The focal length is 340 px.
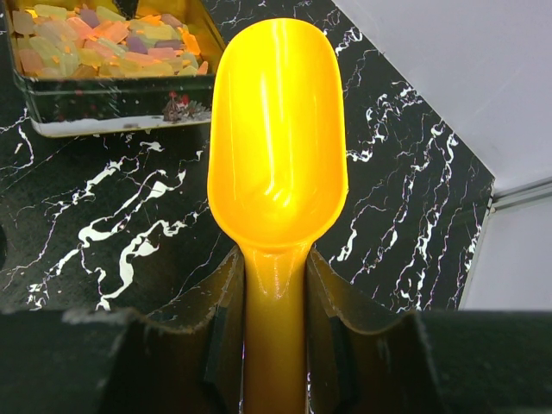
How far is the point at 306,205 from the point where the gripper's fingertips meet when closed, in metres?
0.026

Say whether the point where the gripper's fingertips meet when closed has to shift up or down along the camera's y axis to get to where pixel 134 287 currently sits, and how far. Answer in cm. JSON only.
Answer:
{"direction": "down", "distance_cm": 5.2}

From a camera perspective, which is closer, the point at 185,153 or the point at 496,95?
the point at 185,153

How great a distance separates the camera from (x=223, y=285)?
101 mm

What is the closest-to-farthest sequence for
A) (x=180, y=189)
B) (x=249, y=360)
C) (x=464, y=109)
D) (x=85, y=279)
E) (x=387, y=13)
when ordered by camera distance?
(x=249, y=360) → (x=85, y=279) → (x=180, y=189) → (x=387, y=13) → (x=464, y=109)

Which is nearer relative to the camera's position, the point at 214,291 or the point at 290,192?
the point at 214,291

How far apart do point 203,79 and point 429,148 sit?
1.402ft

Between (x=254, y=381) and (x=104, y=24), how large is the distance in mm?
377

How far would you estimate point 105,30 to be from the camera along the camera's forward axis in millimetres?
339

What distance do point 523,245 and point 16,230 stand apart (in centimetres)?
67.7

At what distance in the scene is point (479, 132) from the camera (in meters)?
0.596

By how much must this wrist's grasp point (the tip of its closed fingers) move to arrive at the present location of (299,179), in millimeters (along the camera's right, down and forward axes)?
(11, -34, 9)

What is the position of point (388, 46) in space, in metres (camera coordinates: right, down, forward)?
(0.186, -0.280, 0.570)

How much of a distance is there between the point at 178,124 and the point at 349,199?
246 millimetres

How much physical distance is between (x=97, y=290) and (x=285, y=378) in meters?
0.242

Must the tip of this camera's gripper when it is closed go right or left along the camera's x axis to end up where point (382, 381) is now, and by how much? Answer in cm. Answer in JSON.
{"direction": "right", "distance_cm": 1.8}

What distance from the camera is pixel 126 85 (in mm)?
260

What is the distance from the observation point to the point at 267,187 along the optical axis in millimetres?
159

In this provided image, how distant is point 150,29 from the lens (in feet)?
1.191

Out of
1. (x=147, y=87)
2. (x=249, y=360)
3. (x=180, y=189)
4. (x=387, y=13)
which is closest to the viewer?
(x=249, y=360)

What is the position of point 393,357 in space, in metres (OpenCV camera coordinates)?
(0.016, 0.020, 0.047)

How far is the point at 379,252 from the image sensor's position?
45.7 cm

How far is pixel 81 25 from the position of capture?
329 millimetres

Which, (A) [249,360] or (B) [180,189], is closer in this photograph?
(A) [249,360]

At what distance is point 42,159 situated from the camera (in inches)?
12.03

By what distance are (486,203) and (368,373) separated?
65.3cm

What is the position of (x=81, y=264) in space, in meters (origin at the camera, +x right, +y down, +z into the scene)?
(-0.176, 0.048, 0.297)
